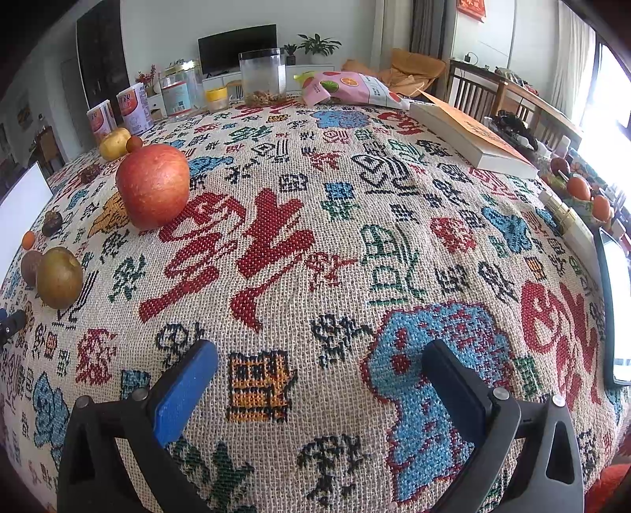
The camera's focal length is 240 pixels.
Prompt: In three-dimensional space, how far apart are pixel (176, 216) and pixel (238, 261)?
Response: My estimate is 7.2 centimetres.

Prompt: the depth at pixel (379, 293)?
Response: I'd estimate 13.0 centimetres.

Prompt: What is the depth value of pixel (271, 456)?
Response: About 8.0 centimetres.

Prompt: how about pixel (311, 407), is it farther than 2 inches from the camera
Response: Yes

